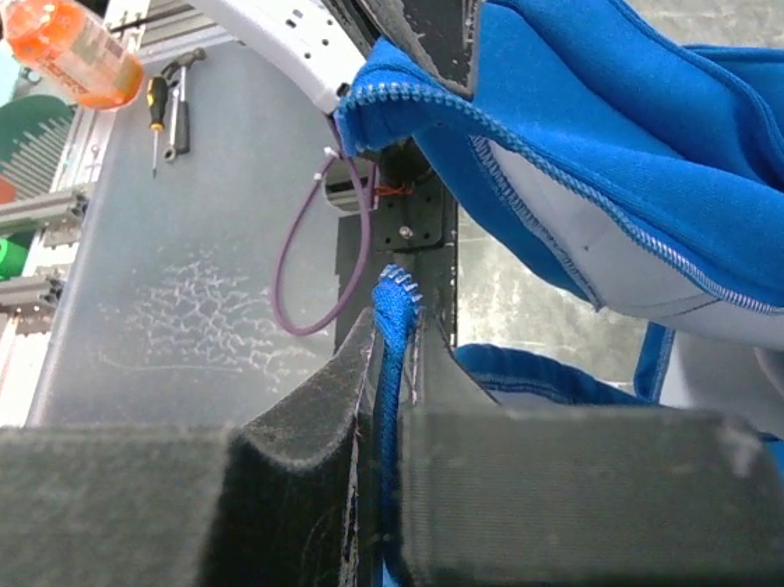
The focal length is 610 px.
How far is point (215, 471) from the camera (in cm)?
3.2
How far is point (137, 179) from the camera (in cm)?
77.6
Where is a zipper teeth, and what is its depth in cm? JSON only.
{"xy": [394, 91], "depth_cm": 12.8}
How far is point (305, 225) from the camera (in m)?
0.650
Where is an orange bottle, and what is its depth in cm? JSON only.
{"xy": [62, 42], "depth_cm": 74.7}
